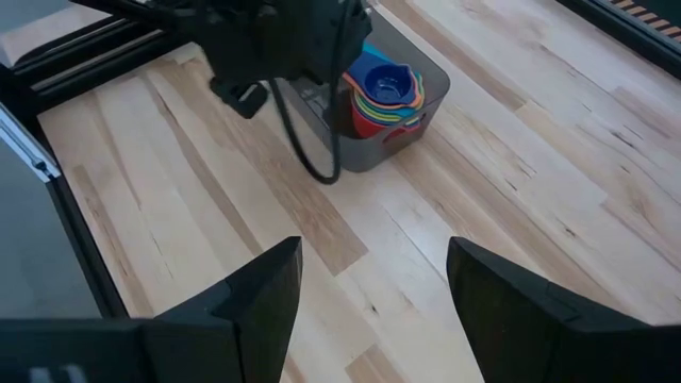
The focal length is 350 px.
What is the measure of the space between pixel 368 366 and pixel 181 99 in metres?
0.40

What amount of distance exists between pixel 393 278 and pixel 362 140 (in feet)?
0.48

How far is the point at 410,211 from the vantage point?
0.39 meters

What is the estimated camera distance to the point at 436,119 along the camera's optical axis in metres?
0.45

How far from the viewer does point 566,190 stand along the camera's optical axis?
399 millimetres

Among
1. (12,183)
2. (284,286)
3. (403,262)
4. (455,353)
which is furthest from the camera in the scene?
(12,183)

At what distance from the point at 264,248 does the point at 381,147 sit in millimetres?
169

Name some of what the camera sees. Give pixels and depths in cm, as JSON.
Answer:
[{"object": "measuring cups", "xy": [384, 87], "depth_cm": 37.7}]

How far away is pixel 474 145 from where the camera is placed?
1.404 feet

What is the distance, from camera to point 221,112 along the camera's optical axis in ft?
1.48

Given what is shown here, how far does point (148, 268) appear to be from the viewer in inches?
14.29

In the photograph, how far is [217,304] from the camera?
0.06 metres

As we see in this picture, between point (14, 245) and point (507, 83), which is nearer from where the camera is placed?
point (14, 245)

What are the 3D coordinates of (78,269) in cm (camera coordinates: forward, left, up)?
(36.2, 28.4, -8.4)

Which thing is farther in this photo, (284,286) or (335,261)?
(335,261)

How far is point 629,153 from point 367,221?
33.7cm

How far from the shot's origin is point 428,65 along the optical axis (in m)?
0.38

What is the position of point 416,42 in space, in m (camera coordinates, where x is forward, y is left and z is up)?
(0.506, -0.105, 0.219)
